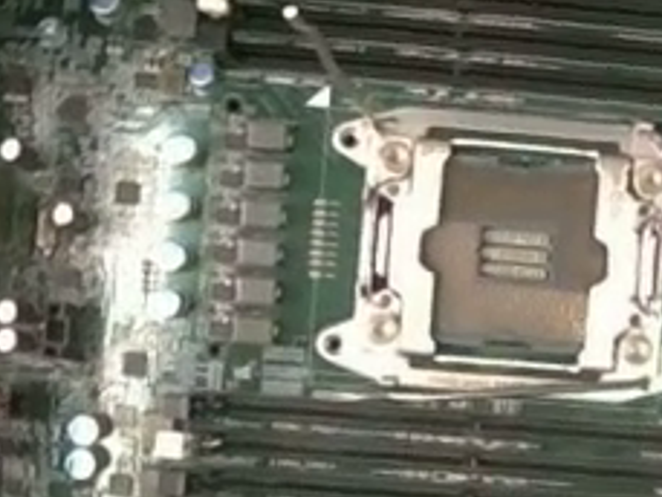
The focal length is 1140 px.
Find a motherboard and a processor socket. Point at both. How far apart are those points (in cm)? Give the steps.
Motherboard: at (440, 322), depth ≈ 31.0 cm
Processor socket: at (516, 235), depth ≈ 31.0 cm
Offset across the image ≈ 3.1 cm
Depth offset = 31.0 - 31.0 = 0.0 cm
Total distance = √(offset across the image² + depth offset²) = √(3.1² + 0.0²) = 3.1 cm
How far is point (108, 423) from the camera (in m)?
0.31
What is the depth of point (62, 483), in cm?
31.1
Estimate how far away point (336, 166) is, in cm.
31.0
